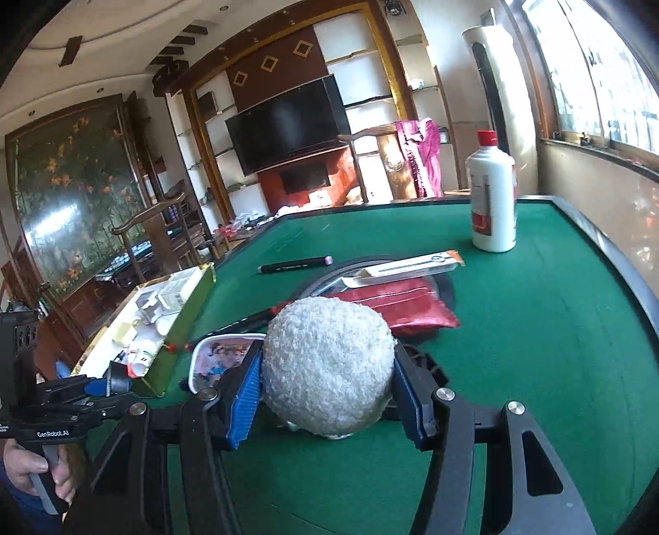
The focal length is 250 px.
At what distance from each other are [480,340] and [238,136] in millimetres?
2758

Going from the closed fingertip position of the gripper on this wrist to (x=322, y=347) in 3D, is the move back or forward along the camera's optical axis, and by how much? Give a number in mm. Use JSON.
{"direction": "back", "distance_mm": 36}

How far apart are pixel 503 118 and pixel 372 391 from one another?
1.947 metres

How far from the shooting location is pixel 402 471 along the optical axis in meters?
0.133

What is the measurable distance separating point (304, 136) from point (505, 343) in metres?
2.327

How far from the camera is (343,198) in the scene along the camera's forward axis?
7.750 ft

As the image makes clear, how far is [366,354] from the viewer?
9.3 cm

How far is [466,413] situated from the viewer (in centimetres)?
6.2

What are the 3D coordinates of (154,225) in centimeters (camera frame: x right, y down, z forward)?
(-88.5, -27.7, 107.0)

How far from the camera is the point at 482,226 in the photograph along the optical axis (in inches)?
12.85

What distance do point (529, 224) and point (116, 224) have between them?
11.814ft

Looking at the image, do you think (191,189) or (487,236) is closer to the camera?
(487,236)

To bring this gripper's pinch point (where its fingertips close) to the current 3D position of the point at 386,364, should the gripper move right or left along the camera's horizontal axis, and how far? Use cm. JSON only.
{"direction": "right", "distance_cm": 2.3}

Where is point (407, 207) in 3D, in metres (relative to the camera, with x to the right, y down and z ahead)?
(0.209, -0.185, 0.613)

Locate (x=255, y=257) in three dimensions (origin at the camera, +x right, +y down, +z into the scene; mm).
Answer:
(-170, -54, 589)

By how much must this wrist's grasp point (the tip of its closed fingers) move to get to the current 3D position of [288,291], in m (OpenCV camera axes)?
(-0.062, -0.017, 0.270)

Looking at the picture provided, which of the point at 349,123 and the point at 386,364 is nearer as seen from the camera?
the point at 386,364

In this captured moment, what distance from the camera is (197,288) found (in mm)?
414

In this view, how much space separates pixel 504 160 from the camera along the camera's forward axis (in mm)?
259

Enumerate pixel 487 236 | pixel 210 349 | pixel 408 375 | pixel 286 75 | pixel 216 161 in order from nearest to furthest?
pixel 408 375 → pixel 210 349 → pixel 487 236 → pixel 286 75 → pixel 216 161

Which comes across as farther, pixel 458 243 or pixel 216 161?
pixel 216 161

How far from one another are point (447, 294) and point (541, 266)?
0.164 m

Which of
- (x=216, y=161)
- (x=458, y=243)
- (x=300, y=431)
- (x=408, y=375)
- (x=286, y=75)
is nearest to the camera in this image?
(x=408, y=375)

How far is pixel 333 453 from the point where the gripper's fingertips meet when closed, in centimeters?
10.1

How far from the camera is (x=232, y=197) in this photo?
283.0cm

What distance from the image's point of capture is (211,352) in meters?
0.233

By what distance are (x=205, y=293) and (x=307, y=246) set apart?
0.785ft
